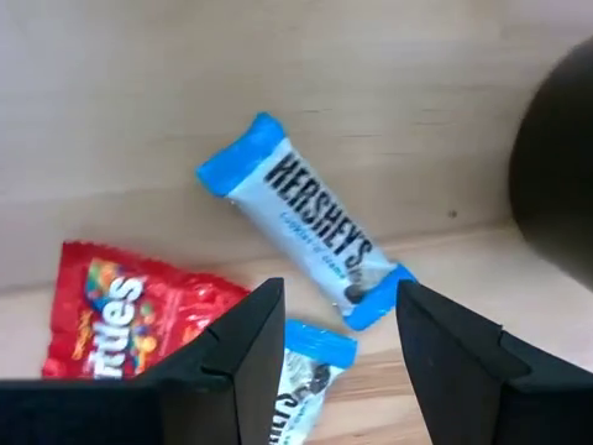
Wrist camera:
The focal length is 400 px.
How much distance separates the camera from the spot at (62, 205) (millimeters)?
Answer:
It's 140 mm away.
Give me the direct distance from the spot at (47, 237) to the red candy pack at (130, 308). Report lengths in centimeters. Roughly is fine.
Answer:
I get 4 cm.
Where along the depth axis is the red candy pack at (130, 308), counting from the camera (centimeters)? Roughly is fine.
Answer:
I'd say 15 cm.
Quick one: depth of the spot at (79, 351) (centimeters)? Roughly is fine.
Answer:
I'd estimate 15 cm.
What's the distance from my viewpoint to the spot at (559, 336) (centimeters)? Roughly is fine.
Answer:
20 cm, roughly.
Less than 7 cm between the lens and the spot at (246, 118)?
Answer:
no
